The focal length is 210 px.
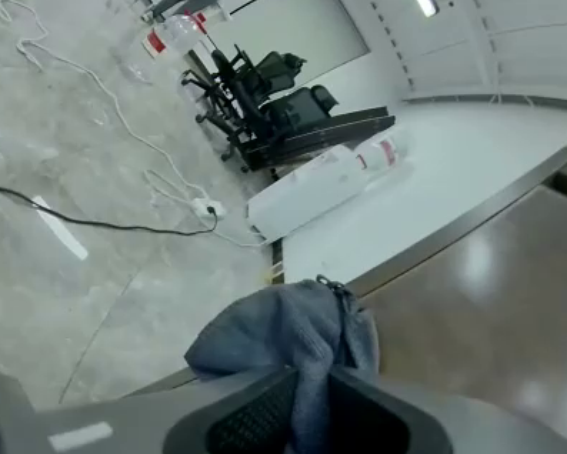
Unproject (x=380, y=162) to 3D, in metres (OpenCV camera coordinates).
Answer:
(0.646, -0.460, 1.357)

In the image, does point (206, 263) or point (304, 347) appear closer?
point (304, 347)

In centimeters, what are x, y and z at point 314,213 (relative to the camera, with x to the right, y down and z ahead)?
(21.6, -9.7, 148.1)

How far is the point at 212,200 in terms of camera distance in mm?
1141

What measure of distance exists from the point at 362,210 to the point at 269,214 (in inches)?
23.97

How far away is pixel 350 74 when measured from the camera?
9.862ft

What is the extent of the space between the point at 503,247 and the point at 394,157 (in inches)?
58.69

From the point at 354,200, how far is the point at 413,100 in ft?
9.383

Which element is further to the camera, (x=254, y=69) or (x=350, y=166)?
(x=254, y=69)

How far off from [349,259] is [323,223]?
47.7cm

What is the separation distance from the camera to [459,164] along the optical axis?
1058 millimetres

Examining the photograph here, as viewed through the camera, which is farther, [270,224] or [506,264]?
[270,224]

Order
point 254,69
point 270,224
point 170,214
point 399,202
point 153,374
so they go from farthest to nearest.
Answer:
1. point 254,69
2. point 270,224
3. point 399,202
4. point 170,214
5. point 153,374

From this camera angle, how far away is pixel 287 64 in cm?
216.1

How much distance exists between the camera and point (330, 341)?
95 mm

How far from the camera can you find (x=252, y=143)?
7.400 ft

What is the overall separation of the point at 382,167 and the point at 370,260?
79.9 cm

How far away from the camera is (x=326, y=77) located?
3.053 meters

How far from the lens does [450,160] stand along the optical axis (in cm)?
114.4

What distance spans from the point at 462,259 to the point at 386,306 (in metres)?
0.054

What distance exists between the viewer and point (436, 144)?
55.86 inches

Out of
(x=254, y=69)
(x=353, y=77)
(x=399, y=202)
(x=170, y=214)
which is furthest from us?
(x=353, y=77)

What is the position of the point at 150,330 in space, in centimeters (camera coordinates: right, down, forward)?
(-34.0, 24.4, 46.0)
